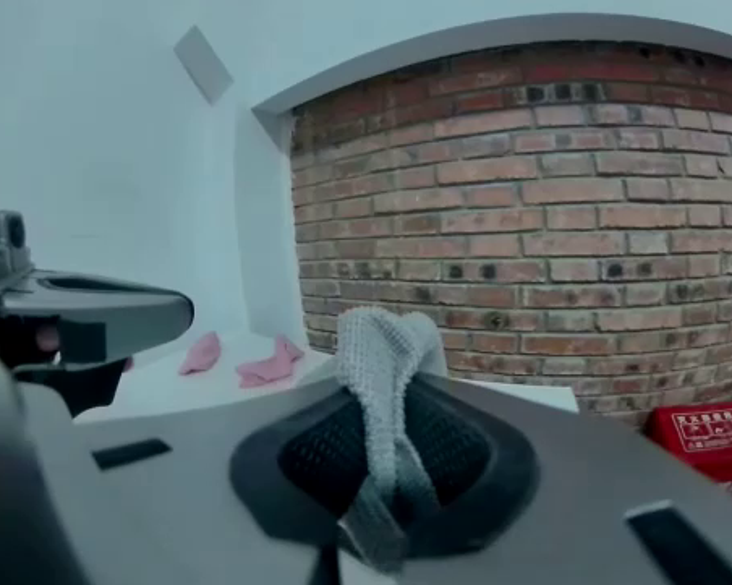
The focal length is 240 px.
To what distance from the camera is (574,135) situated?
0.351 meters

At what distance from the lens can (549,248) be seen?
0.447 metres

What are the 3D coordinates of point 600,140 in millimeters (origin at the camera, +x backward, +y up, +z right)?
(-325, 310, 508)

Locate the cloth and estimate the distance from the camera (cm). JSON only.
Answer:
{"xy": [381, 357], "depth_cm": 9.5}

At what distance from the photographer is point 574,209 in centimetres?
39.9

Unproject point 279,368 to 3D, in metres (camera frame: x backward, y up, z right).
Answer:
(-0.464, -0.149, -0.167)

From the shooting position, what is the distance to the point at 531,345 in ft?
1.691

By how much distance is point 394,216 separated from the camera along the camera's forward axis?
0.607m

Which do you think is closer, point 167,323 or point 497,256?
point 167,323

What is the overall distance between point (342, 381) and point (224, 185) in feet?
2.417

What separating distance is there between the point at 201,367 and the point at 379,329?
53.6 centimetres

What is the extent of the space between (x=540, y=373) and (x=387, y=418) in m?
0.621

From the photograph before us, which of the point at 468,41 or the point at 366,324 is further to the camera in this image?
the point at 468,41

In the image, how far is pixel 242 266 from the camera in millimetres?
658

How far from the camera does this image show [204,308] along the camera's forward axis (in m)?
0.675

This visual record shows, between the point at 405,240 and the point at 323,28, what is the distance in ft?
2.011

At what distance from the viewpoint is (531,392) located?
1.073ft
